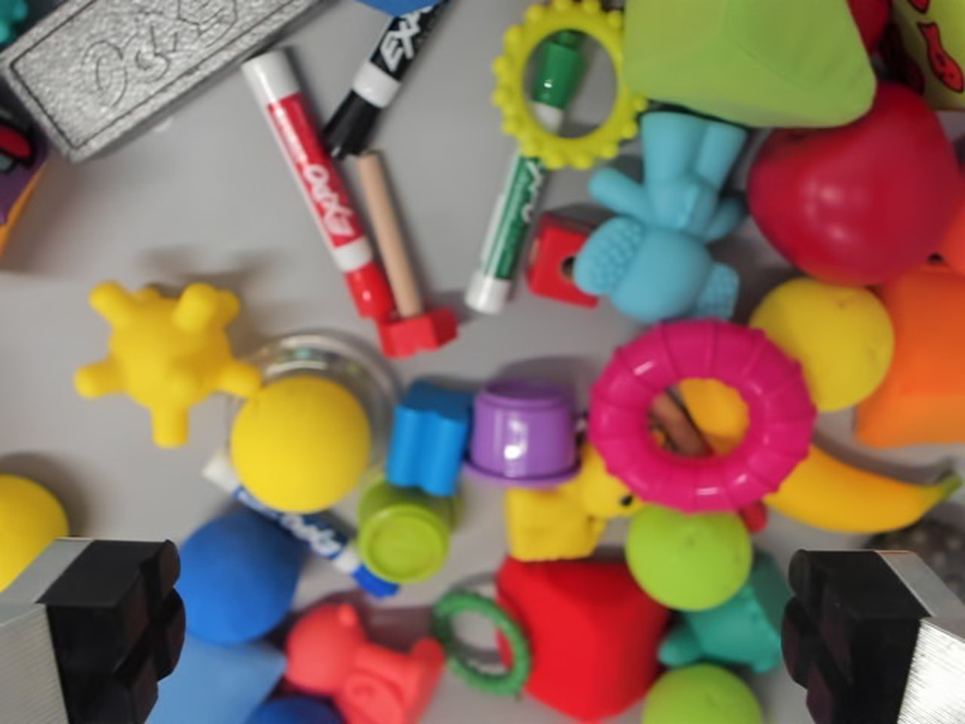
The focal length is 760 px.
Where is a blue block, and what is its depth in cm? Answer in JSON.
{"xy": [430, 438], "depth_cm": 36.1}
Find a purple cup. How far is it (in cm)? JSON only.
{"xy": [523, 430], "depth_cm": 34.5}
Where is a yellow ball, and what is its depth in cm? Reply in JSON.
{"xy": [302, 442], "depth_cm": 33.7}
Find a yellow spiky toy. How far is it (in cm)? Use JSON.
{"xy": [163, 355], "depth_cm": 32.3}
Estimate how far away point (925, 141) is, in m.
0.298
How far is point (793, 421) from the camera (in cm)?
32.0
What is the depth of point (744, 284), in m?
0.370
